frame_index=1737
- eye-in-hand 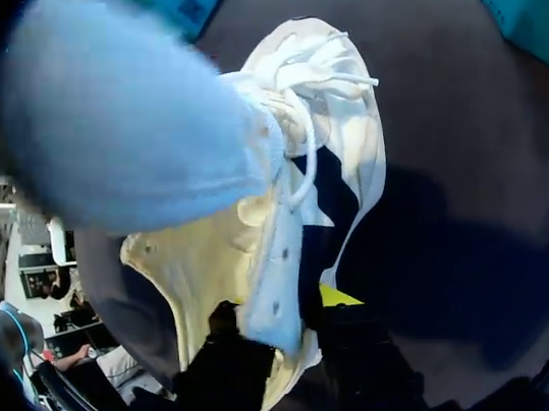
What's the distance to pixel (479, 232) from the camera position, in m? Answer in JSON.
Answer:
{"estimate_m": 0.105}
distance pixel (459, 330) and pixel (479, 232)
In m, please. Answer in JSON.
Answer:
{"estimate_m": 0.086}
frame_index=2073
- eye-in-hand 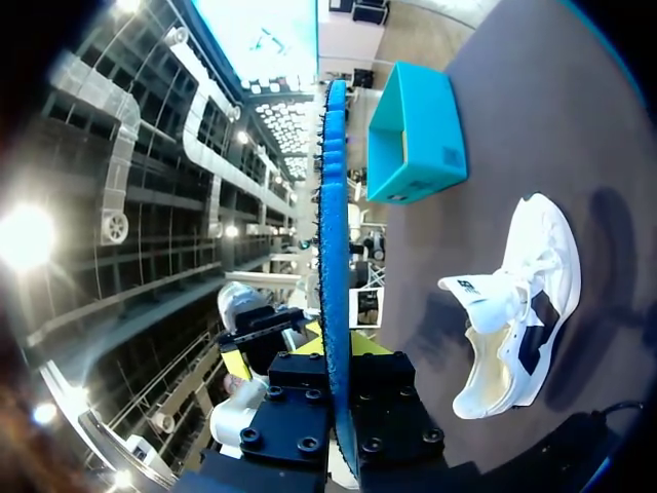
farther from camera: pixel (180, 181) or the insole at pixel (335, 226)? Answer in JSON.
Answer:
{"estimate": "pixel (180, 181)"}
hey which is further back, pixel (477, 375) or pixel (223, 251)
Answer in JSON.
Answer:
{"estimate": "pixel (223, 251)"}
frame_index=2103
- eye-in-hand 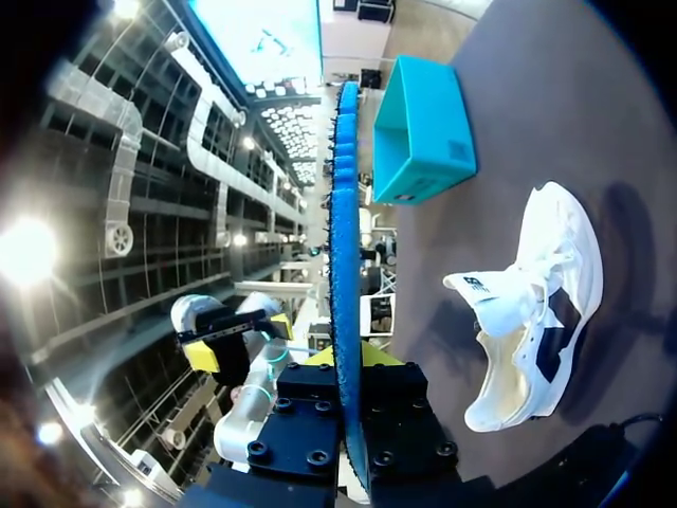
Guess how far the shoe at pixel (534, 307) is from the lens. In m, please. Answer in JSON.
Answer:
{"estimate_m": 0.144}
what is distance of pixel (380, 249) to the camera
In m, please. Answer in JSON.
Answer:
{"estimate_m": 3.584}
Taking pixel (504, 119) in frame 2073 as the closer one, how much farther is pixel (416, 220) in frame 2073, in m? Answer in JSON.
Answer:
{"estimate_m": 0.410}
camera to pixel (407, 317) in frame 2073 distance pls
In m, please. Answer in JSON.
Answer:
{"estimate_m": 0.684}
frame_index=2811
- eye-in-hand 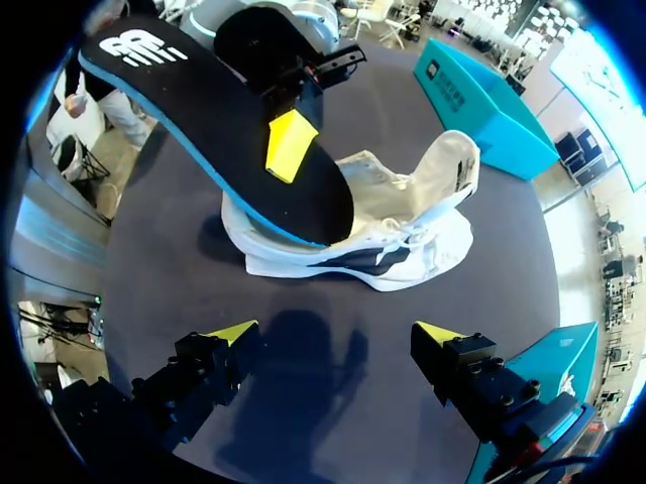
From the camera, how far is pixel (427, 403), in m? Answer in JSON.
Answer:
{"estimate_m": 0.214}
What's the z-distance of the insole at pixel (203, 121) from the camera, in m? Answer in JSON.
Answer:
{"estimate_m": 0.068}
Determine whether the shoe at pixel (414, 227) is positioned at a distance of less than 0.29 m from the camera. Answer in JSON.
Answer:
{"estimate": true}
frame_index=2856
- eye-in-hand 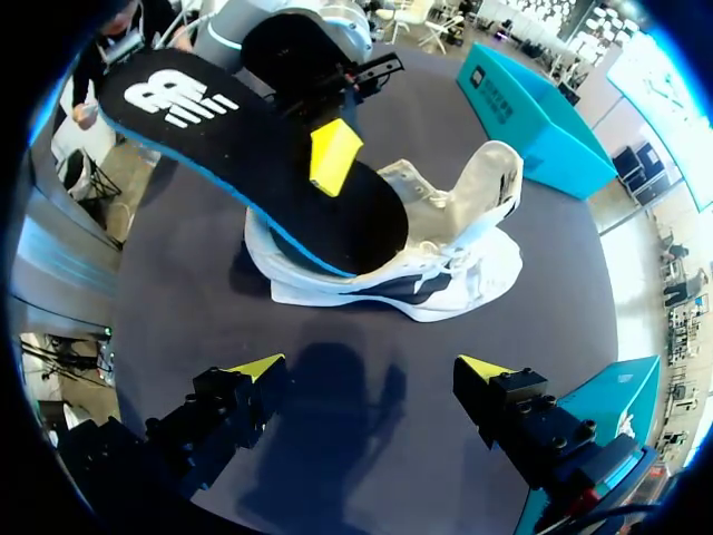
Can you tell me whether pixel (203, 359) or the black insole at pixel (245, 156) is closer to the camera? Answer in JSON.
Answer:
{"estimate": "black insole at pixel (245, 156)"}
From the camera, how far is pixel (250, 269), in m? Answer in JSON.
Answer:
{"estimate_m": 0.238}
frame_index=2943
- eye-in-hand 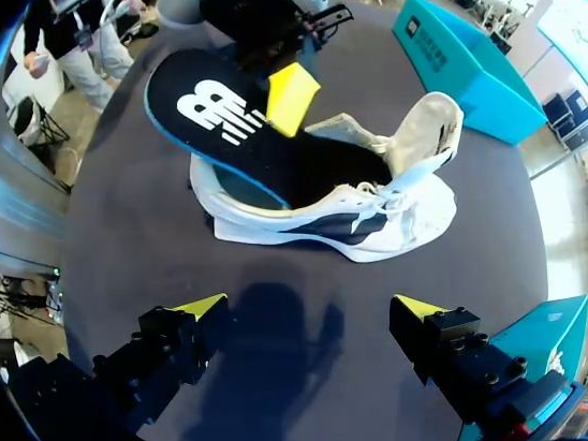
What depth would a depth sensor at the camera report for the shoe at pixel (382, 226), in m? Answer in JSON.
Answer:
{"estimate_m": 0.201}
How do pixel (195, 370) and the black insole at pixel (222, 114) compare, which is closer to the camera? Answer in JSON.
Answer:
{"estimate": "pixel (195, 370)"}
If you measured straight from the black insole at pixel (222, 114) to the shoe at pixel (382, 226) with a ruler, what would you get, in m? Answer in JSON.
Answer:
{"estimate_m": 0.167}
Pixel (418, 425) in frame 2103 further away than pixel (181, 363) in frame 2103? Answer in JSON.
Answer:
{"estimate": false}
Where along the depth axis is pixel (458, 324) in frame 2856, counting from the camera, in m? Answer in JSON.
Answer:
{"estimate_m": 0.256}
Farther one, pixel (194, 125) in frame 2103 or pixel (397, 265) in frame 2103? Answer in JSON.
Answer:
{"estimate": "pixel (194, 125) in frame 2103"}
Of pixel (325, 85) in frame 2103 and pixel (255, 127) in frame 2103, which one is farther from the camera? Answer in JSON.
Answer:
{"estimate": "pixel (255, 127) in frame 2103"}
